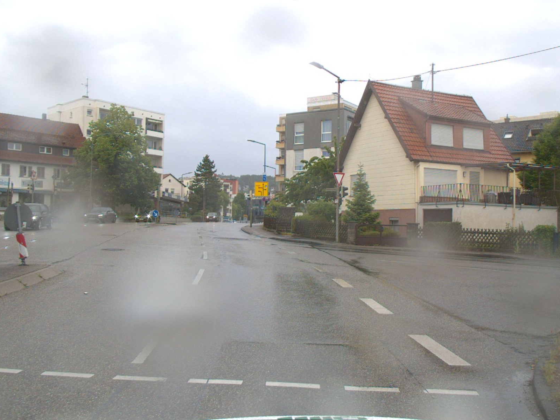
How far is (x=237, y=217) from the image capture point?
6039cm

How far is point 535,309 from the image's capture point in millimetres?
9405

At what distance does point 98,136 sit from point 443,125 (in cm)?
4970

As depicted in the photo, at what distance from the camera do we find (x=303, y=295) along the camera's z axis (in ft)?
34.2

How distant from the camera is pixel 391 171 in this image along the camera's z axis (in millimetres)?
32421

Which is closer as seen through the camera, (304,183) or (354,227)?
(354,227)

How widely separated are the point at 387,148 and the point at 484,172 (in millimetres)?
5852

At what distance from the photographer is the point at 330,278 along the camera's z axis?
1321 cm

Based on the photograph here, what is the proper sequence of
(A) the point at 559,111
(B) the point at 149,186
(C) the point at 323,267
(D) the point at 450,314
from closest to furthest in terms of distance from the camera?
1. (D) the point at 450,314
2. (C) the point at 323,267
3. (A) the point at 559,111
4. (B) the point at 149,186

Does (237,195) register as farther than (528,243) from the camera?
Yes

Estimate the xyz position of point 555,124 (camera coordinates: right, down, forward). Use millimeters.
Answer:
(18802, -5591, 38097)

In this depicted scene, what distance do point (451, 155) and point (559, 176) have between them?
1020 cm

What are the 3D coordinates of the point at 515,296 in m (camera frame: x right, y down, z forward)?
(4.55, 1.60, 10.85)

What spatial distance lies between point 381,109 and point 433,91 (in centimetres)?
437

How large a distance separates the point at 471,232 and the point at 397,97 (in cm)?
1149

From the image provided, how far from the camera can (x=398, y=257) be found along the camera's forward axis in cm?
1991

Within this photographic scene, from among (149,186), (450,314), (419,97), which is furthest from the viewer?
(149,186)

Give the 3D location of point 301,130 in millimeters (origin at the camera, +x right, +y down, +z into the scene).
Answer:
(2402, -8462, 62644)

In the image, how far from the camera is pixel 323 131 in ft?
201

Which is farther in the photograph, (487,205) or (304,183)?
(304,183)

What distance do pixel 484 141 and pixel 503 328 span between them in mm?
27647

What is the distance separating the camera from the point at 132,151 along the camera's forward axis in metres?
70.3

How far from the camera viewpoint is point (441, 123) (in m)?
32.0
